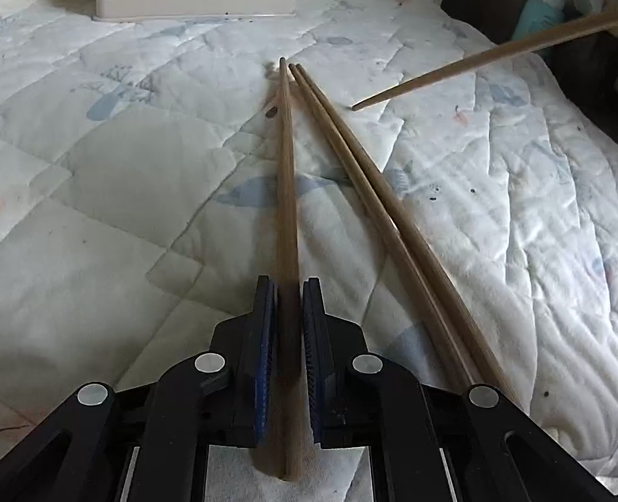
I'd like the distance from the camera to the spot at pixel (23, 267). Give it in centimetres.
around 10.9cm

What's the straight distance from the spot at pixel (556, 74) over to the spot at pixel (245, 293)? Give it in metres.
around 0.550m

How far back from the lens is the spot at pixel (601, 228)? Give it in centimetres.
around 20.1cm

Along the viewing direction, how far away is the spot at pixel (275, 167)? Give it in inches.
around 6.7in

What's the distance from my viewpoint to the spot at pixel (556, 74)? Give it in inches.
around 16.7in

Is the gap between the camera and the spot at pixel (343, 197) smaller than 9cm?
no

